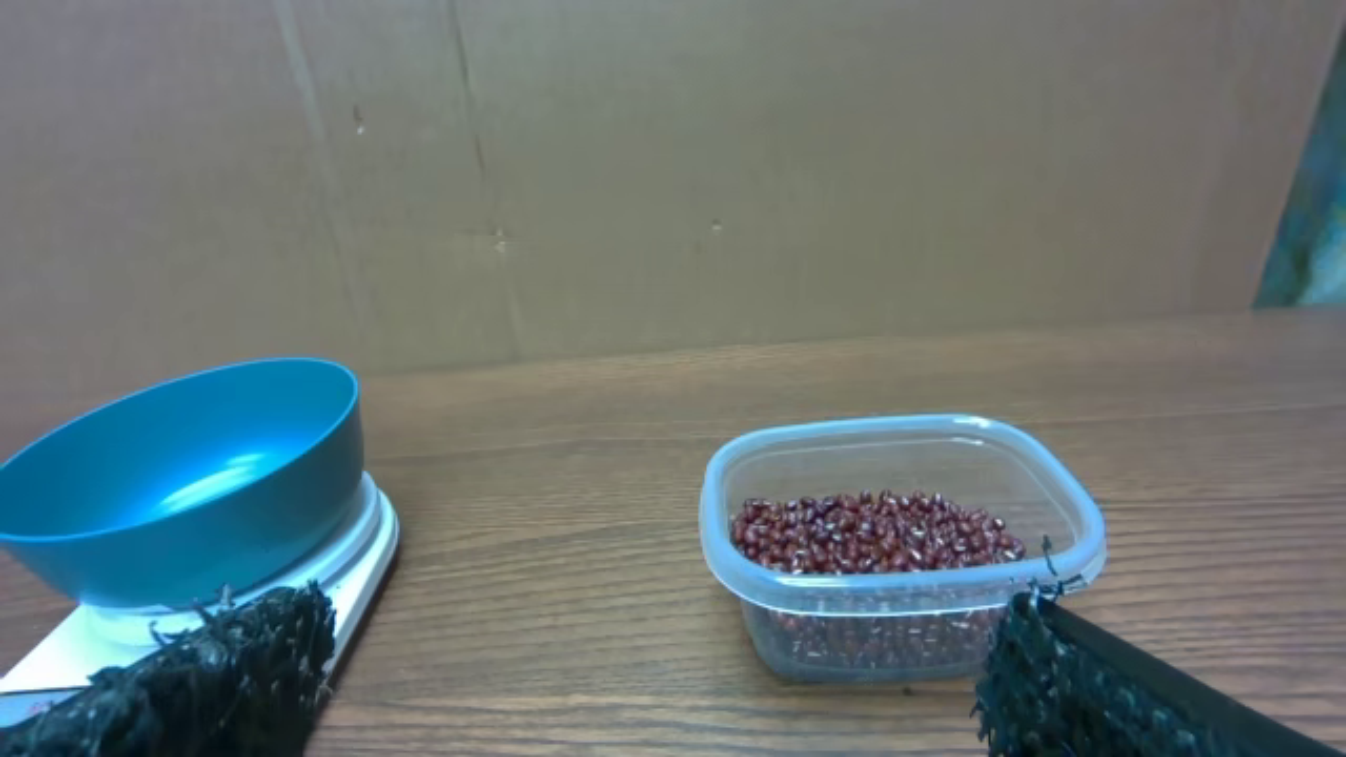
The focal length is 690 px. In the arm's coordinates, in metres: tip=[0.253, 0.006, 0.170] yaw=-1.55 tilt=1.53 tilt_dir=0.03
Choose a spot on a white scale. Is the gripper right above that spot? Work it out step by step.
White scale: pixel (99, 638)
Where the gripper would land: below the image
Error right in the image ≈ -0.295 m
Error up in the image ≈ 0.166 m
Image right, in the arm's axes = (cos(yaw), sin(yaw)) = (cos(-1.55), sin(-1.55)) = (0.021, -1.000)
Image up, in the arm's axes = (-sin(yaw), cos(yaw)) = (1.000, 0.021)
Move = error right × image right + error up × image up = -0.295 × (0.021, -1.000) + 0.166 × (1.000, 0.021) = (0.160, 0.298) m
Target = tip + move = (0.253, 0.006) + (0.160, 0.298) = (0.413, 0.304) m
Length of the move = √(0.160² + 0.298²) = 0.338 m
Lined up (within 0.02 m)? 0.338 ≥ 0.02, so no
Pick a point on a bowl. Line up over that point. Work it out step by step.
Bowl: pixel (880, 627)
Where the gripper would land: below the image
Error right in the image ≈ 0.069 m
Error up in the image ≈ 0.124 m
Image right, in the arm's axes = (cos(yaw), sin(yaw)) = (cos(-1.55), sin(-1.55)) = (0.021, -1.000)
Image up, in the arm's axes = (-sin(yaw), cos(yaw)) = (1.000, 0.021)
Move = error right × image right + error up × image up = 0.069 × (0.021, -1.000) + 0.124 × (1.000, 0.021) = (0.125, -0.066) m
Target = tip + move = (0.253, 0.006) + (0.125, -0.066) = (0.378, -0.060) m
Length of the move = √(0.125² + (-0.066)²) = 0.141 m
Lined up before moving (within 0.02 m)? 0.141 ≥ 0.02, so no
